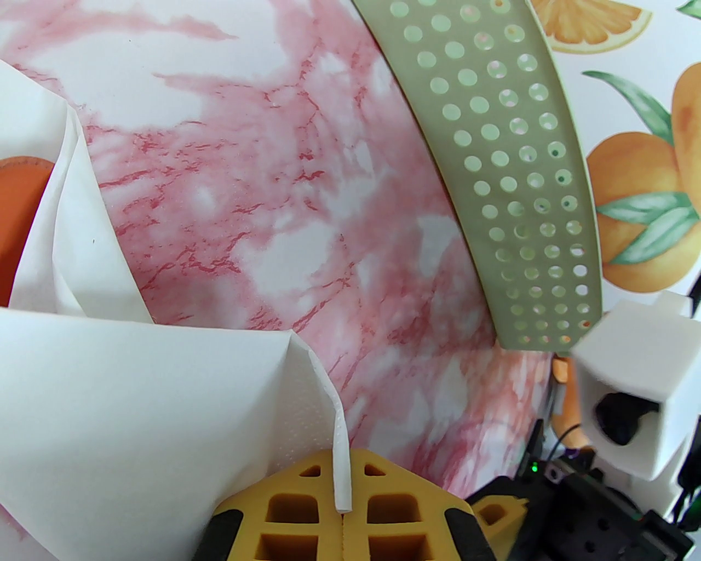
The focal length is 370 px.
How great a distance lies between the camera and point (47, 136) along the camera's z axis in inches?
2.12

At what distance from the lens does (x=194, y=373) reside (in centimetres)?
6.3

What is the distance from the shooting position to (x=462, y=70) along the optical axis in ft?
0.472

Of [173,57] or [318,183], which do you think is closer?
[173,57]

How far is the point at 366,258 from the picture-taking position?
0.451ft

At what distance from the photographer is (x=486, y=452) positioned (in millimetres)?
243

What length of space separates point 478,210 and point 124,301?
18.1 centimetres

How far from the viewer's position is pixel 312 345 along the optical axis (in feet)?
0.371

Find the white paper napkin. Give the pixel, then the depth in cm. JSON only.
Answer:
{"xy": [109, 395], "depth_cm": 4.8}

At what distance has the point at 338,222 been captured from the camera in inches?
5.00

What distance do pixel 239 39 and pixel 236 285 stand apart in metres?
0.078

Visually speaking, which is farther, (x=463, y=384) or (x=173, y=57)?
(x=463, y=384)

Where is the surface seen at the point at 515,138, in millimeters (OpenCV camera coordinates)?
(83, -69, 153)

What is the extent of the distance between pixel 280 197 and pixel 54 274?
69 millimetres

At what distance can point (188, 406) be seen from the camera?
0.061 m

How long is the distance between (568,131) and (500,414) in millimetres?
224

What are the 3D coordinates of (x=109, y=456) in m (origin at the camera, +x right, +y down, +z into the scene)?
(-0.038, 0.028, 0.045)

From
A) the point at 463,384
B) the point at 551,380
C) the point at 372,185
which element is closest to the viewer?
the point at 372,185
